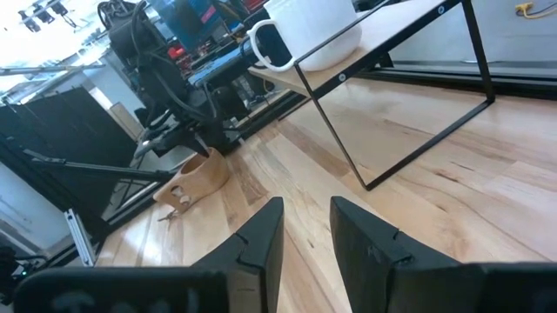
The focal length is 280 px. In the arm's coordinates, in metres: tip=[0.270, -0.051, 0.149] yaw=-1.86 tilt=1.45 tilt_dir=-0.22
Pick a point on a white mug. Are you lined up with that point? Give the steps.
White mug: pixel (308, 20)
Going straight down, the gripper lands: below the image
Offset right in the image: about 0.041 m
Offset up in the image: about 0.231 m
Image right, in the arm's axes = (cos(yaw), sin(yaw)) = (cos(-1.86), sin(-1.86)) = (-0.285, -0.958)
Image up, in the arm's axes = (-sin(yaw), cos(yaw)) = (0.958, -0.285)
Move = offset right * image right + offset up * image up = 0.041 * (-0.285, -0.958) + 0.231 * (0.958, -0.285) = (0.210, -0.105) m
Target = tip + move = (0.270, -0.051) + (0.210, -0.105) = (0.480, -0.156) m
Length of the move = sqrt(0.210^2 + (-0.105)^2) = 0.235 m
Lined up (within 0.02 m)? 0.235 >= 0.02, so no
